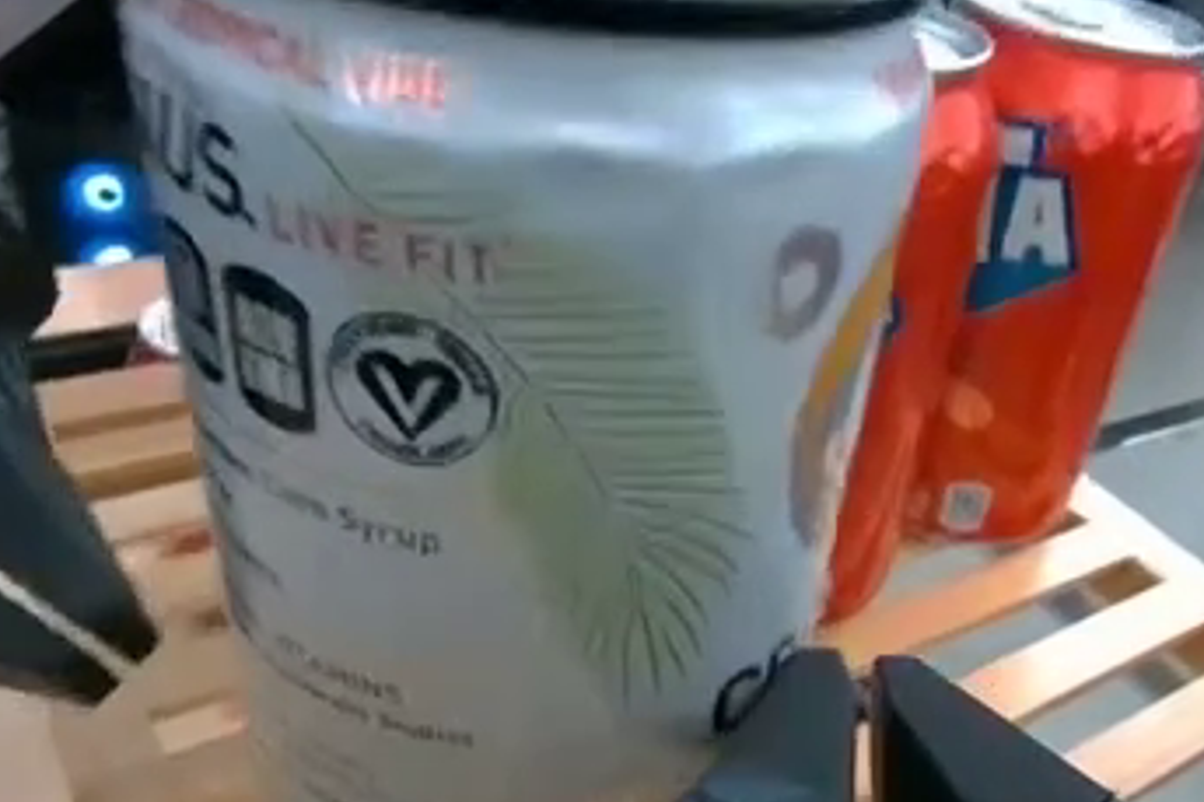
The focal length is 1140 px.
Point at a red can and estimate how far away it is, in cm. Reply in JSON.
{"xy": [957, 43], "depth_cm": 19.8}
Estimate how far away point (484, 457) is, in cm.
8.1
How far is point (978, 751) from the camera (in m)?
0.08
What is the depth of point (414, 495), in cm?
8.2
